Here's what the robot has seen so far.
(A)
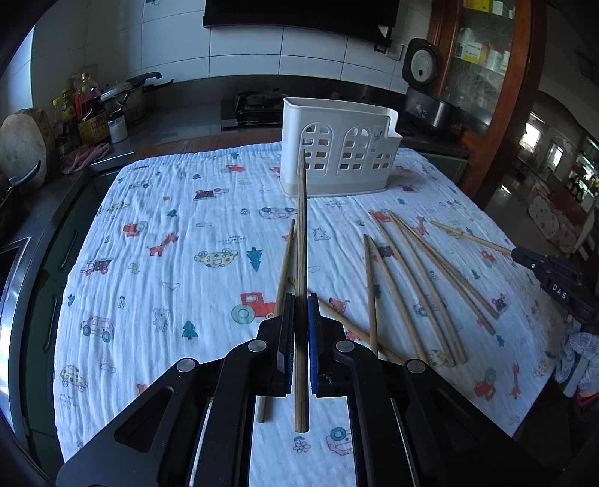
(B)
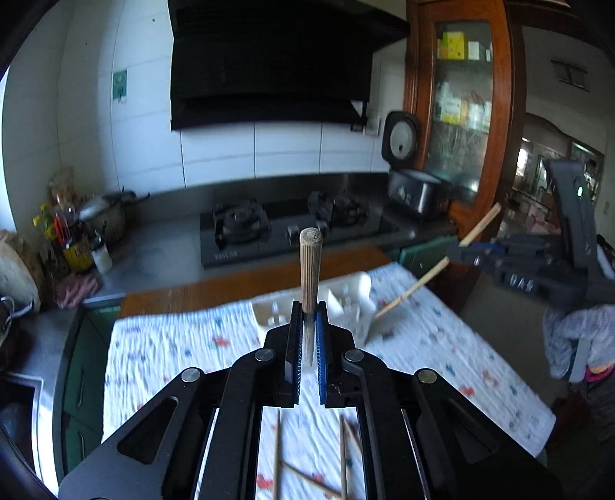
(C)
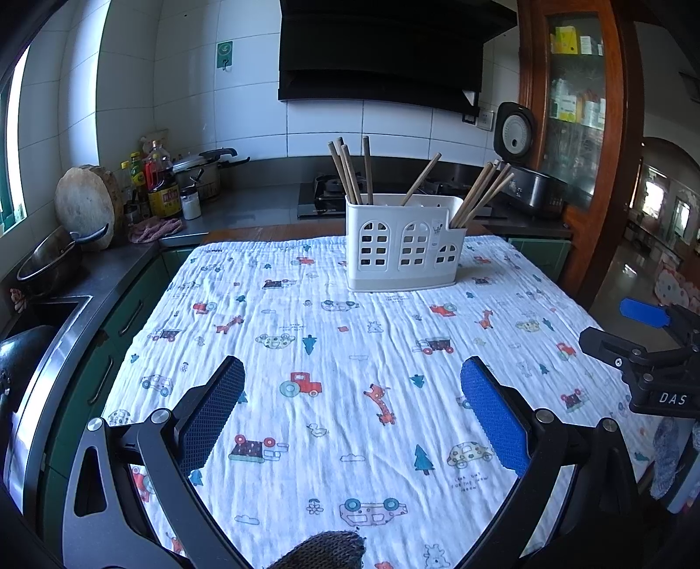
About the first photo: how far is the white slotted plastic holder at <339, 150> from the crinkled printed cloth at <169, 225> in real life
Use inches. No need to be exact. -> 10 inches
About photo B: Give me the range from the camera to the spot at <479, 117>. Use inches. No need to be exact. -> 31 inches
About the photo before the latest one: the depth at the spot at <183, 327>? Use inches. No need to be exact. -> 17 inches
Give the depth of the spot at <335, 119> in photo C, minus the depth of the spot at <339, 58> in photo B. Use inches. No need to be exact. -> 9 inches
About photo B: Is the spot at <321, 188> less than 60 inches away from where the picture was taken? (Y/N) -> Y
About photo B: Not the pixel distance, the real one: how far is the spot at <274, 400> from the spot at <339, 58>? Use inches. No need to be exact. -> 46 inches
